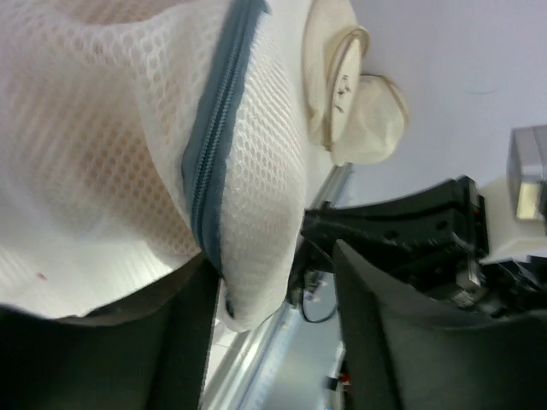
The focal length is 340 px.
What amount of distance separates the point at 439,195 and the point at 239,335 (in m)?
0.255

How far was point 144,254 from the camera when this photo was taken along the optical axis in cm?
22.2

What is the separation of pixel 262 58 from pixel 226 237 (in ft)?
0.201

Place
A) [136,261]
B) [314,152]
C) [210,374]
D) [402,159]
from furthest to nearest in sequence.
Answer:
[402,159] → [314,152] → [210,374] → [136,261]

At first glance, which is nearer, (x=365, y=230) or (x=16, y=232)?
(x=16, y=232)

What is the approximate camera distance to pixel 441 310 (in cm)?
7.6

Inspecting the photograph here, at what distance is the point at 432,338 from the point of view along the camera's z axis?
0.178 ft

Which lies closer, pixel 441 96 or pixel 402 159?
pixel 441 96

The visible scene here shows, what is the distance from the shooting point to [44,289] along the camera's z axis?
16.4 cm

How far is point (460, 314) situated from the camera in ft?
0.239

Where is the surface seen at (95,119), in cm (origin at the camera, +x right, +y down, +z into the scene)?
(-7.0, -3.4, 12.7)

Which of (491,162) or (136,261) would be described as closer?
(136,261)

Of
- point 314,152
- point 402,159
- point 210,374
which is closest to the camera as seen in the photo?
point 210,374

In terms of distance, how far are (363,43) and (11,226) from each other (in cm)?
51.2

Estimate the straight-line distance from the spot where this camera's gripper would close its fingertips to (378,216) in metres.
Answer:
0.117

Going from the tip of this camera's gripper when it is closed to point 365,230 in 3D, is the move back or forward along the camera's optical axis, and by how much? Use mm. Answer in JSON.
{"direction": "forward", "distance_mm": 85}

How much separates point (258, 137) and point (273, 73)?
24 millimetres

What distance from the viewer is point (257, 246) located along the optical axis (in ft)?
0.418

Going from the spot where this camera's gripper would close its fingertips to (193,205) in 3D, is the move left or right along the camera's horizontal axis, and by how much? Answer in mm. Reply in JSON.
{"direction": "left", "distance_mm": 26}

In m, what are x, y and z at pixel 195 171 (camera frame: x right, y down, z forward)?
(-0.026, -0.011, 0.107)

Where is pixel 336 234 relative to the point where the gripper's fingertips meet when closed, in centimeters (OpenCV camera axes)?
(4.5, 0.2, 9.9)

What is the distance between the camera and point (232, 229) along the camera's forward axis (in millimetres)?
115

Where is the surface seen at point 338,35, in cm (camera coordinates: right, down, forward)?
(8.2, -23.5, 45.8)

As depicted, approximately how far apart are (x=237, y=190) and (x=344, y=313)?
6.2 cm

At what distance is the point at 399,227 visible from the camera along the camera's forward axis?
0.223m

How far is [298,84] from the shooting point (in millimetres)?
433

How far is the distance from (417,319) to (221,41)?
0.095 meters
